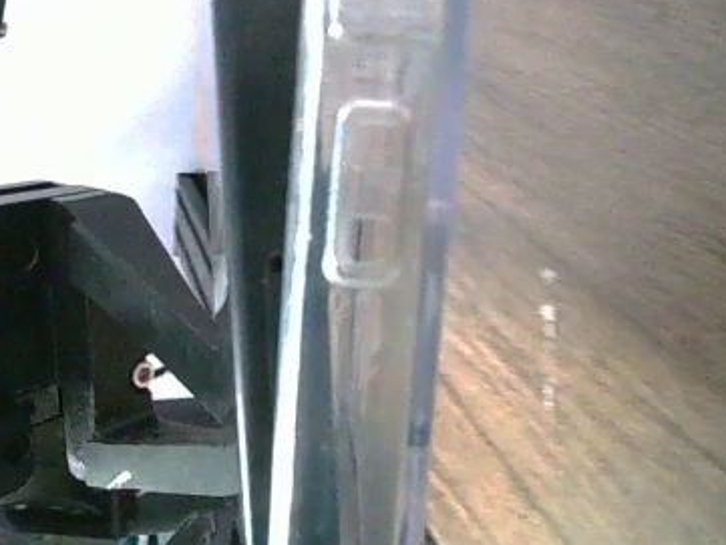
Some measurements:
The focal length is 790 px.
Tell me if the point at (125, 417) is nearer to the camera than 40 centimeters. Yes.
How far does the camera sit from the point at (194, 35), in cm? From the look of it, the point at (194, 35) is 59 centimeters from the camera.
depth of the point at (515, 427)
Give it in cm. The point at (515, 427) lies at roughly 19 centimeters from the camera.
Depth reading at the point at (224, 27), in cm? Looking through the camera, the point at (224, 27) is about 6 centimeters away.
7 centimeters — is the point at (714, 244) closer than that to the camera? No.
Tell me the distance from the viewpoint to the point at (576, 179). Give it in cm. The range from the camera to the point at (576, 179) is 16 centimeters.
